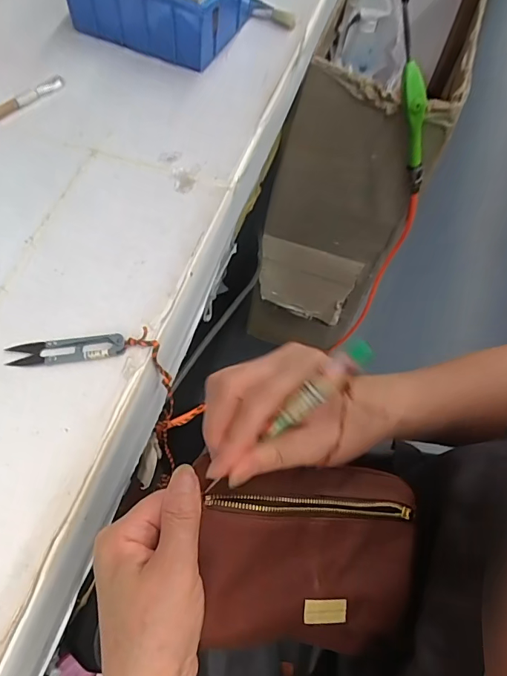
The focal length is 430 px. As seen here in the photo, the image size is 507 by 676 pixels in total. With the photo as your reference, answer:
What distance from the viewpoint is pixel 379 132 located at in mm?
761

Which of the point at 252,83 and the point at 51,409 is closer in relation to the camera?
the point at 51,409

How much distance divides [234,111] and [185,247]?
0.689ft

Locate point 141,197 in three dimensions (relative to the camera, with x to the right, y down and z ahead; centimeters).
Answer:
(-11.9, -12.9, 47.7)

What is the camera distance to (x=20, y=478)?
0.986ft

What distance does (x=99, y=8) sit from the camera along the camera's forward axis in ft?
1.953

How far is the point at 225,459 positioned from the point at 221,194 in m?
0.334

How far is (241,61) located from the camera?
60.4cm

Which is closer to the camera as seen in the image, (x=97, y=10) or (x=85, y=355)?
(x=85, y=355)

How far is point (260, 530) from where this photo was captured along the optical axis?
0.232 m

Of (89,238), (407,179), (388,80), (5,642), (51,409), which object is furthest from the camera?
(388,80)

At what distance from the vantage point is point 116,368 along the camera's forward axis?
1.191ft

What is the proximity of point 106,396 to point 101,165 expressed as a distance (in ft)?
0.905

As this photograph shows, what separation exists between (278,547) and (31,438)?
21.7cm

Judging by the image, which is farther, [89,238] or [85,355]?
[89,238]

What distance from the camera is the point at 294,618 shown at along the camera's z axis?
224mm

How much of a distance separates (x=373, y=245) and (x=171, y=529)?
80.8cm

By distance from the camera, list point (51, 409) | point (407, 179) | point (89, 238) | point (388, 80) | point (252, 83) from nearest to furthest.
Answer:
point (51, 409)
point (89, 238)
point (252, 83)
point (407, 179)
point (388, 80)

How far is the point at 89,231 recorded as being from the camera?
0.448m

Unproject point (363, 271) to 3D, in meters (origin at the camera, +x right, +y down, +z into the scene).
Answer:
(0.215, -0.109, 0.988)

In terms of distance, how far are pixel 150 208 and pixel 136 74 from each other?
221mm

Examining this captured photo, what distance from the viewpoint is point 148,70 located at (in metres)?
0.605

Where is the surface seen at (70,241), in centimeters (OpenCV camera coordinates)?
(-18.2, -8.4, 43.8)
